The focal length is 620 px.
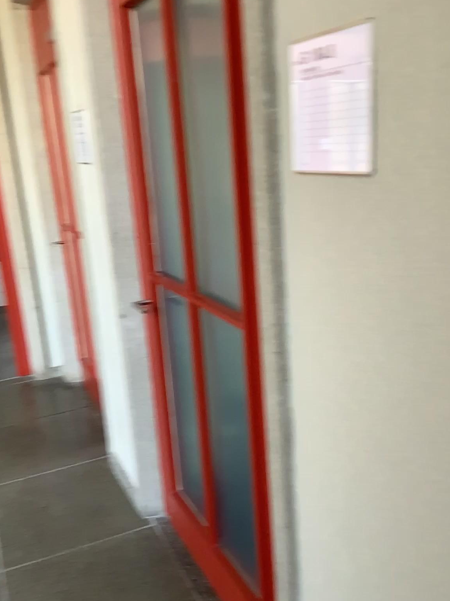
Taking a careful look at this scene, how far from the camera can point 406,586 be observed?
1.04 m

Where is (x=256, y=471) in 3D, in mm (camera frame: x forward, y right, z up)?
(1707, 85, -468)

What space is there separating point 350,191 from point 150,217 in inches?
56.0

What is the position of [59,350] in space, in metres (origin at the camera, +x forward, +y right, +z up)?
(4.43, -1.19, -0.36)

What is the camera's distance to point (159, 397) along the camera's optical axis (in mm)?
2505

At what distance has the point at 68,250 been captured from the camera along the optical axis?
4.10m

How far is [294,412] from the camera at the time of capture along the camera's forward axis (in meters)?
1.33

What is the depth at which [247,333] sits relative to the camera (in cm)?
165

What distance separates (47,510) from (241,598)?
1129mm

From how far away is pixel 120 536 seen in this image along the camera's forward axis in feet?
8.35

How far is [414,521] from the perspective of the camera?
99 centimetres

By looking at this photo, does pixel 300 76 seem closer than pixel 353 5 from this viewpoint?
No

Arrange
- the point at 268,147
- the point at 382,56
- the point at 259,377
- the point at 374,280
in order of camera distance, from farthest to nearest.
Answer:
the point at 259,377, the point at 268,147, the point at 374,280, the point at 382,56

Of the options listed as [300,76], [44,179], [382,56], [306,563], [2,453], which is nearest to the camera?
[382,56]

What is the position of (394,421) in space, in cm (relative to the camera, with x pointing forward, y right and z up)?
(99, 27, -19)

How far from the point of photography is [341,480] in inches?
46.7

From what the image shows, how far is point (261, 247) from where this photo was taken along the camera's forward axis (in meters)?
1.36

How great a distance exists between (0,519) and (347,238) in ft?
7.66

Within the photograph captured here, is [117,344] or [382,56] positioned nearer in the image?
[382,56]

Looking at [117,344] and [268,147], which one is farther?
[117,344]

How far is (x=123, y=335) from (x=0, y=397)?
1.90 meters

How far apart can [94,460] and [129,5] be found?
2.16 meters

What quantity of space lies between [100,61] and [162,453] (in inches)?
61.5
